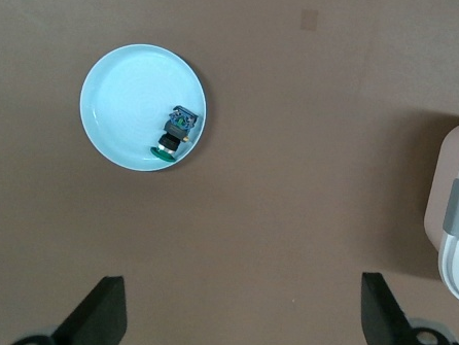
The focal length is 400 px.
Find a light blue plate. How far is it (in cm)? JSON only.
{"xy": [134, 87], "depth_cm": 59.0}
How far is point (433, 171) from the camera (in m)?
0.600
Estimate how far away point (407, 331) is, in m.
0.111
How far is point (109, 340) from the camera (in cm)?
13.6
